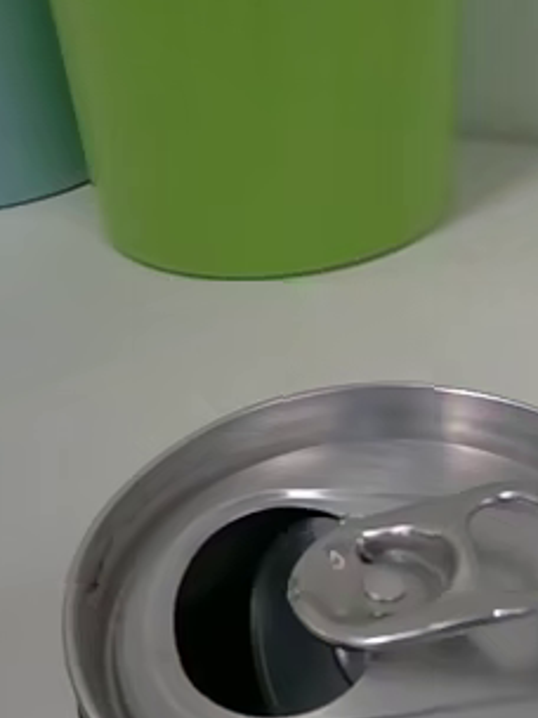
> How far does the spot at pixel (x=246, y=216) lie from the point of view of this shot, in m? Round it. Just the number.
0.34
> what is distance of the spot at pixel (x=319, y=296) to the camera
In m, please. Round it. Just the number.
0.33
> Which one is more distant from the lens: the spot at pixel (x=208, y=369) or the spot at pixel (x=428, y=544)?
spot at pixel (x=208, y=369)
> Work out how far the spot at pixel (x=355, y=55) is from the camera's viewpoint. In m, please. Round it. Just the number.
0.31
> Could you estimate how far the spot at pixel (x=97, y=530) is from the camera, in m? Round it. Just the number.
0.08
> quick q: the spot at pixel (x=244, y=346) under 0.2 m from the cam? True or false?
false
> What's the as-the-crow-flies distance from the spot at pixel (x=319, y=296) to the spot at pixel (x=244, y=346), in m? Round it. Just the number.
0.04
